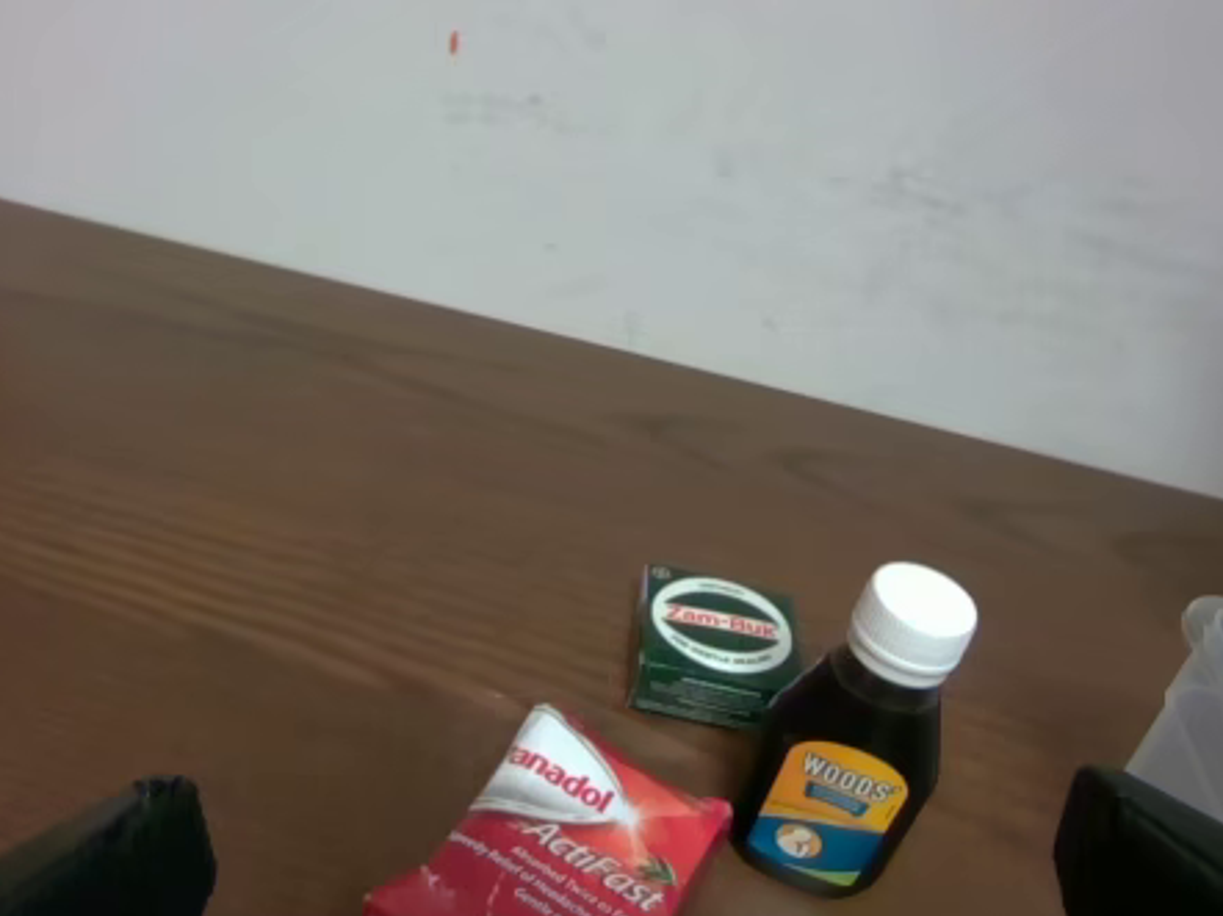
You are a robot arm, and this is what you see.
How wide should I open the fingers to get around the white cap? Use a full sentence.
From the image, the width of the white cap is estimated at 2.8 cm.
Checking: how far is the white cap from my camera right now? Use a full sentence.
The image puts the white cap at a depth of 23.0 cm.
